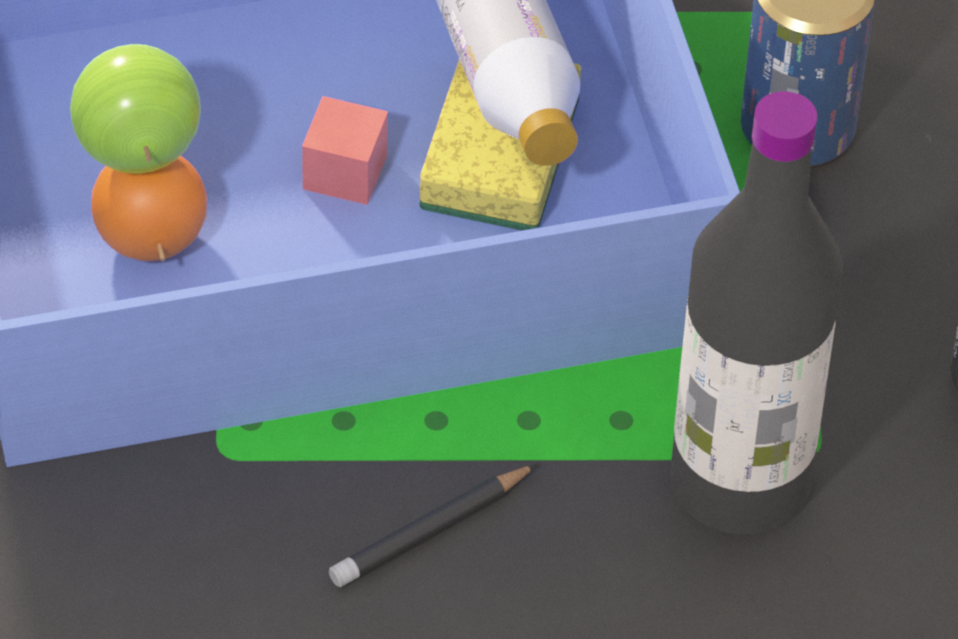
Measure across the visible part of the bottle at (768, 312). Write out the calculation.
Actual span ≈ 7.5 cm
Opposite edges: (687, 304), (835, 320)
Span in the image = √((835 − 687)² + (320 − 304)²) = 149 px
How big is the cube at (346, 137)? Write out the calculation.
Actual span ≈ 5.3 cm
Opposite edges: (333, 196), (355, 104)
Span in the image = √((355 − 333)² + (196 − 104)²) = 95 px
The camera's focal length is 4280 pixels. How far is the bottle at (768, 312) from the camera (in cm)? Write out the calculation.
Depth = focal length × actual span ÷ span in the image = 4280 × 7.5 ÷ 149 = 215.4 cm
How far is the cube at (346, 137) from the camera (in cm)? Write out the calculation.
Depth = focal length × actual span ÷ span in the image = 4280 × 5.3 ÷ 95 = 238.8 cm
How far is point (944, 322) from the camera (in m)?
2.365
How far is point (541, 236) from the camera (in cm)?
224.2
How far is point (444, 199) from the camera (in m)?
2.387
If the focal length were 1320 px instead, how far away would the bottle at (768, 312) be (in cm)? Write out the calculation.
Depth = focal length × actual span ÷ span in the image = 1320 × 7.5 ÷ 149 = 66.4 cm
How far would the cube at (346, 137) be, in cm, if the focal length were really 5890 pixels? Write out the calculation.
Depth = focal length × actual span ÷ span in the image = 5890 × 5.3 ÷ 95 = 328.6 cm
